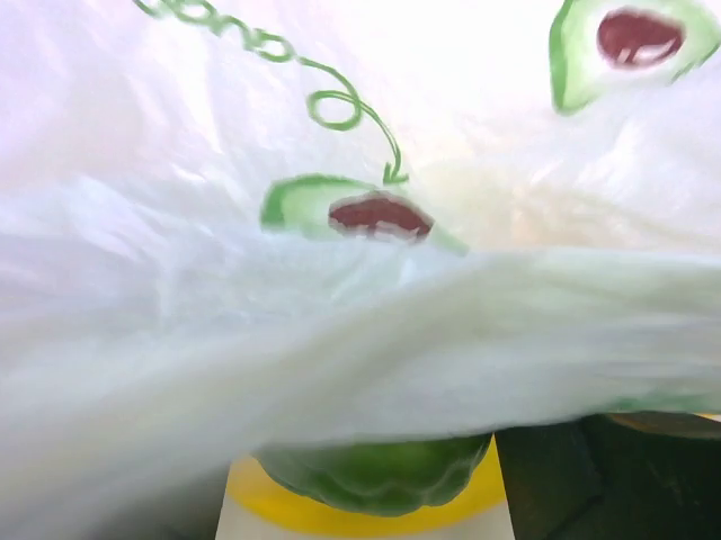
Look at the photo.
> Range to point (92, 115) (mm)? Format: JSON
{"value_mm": 281}
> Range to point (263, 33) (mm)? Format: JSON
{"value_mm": 302}
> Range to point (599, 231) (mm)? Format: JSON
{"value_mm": 249}
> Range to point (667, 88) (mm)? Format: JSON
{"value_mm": 279}
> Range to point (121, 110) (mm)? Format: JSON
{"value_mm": 283}
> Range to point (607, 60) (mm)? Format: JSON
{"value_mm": 287}
